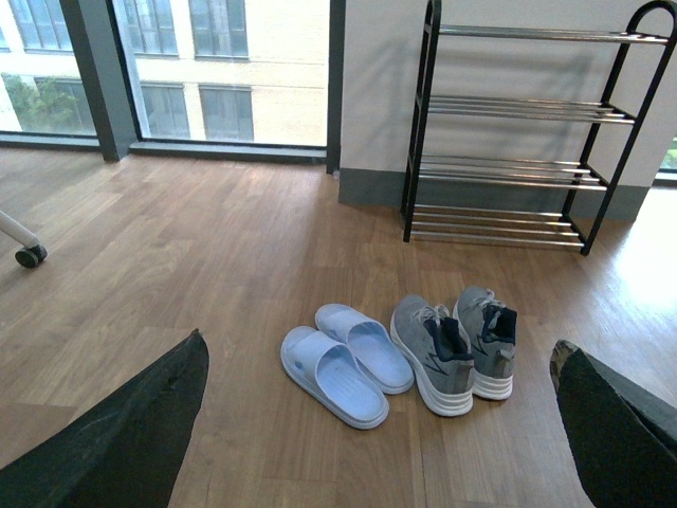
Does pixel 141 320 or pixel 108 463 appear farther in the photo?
pixel 141 320

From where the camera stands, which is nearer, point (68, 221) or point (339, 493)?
point (339, 493)

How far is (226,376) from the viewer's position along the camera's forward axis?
2.454 ft

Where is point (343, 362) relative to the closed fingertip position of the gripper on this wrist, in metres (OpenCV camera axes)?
(0.000, 0.156, 0.628)

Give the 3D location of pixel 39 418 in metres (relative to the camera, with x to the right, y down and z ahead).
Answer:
(-0.471, 0.250, 0.660)

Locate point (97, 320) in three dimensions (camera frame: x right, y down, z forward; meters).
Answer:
(-0.500, 0.125, 0.873)

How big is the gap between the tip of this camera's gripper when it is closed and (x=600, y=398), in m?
0.05

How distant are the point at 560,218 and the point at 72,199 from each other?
1.57 m

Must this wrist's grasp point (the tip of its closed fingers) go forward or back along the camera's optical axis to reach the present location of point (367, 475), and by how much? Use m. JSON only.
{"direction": "forward", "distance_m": 0.504}

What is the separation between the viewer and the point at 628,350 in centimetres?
82.2

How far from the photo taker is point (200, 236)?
3.868 ft

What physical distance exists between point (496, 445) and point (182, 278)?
2.458 feet

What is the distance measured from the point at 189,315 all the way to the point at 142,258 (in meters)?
0.30

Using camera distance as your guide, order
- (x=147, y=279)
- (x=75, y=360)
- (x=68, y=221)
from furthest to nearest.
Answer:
(x=68, y=221) > (x=147, y=279) > (x=75, y=360)

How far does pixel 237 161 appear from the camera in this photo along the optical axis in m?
1.69

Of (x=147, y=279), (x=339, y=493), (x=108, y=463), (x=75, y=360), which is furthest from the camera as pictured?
(x=147, y=279)

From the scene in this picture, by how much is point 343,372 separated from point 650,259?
898 millimetres

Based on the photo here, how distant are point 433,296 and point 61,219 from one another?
1118mm

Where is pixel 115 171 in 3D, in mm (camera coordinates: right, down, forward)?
(-853, -338, 1609)

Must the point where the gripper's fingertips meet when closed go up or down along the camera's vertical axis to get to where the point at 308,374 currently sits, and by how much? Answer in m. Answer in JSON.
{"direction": "down", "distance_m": 0.170}

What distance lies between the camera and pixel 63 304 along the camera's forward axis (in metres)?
0.92

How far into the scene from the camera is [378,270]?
1.03 m

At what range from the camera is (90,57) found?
1532mm

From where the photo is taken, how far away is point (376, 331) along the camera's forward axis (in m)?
0.79

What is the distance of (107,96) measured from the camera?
1624 millimetres

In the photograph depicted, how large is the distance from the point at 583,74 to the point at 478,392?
0.87 m
